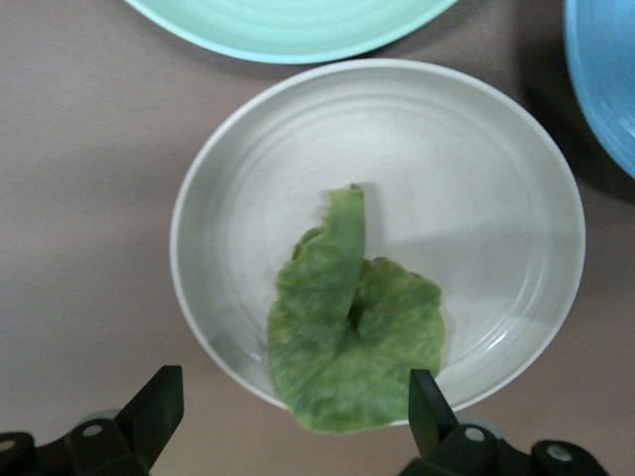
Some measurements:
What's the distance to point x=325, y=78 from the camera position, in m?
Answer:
About 0.160 metres.
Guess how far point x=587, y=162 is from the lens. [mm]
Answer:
About 181 millimetres.
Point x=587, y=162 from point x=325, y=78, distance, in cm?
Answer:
About 13.0 centimetres.
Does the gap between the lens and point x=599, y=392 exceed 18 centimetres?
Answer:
Yes.
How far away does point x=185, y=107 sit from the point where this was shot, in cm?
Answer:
About 18.7 centimetres.
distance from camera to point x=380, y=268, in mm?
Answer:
About 201 millimetres.
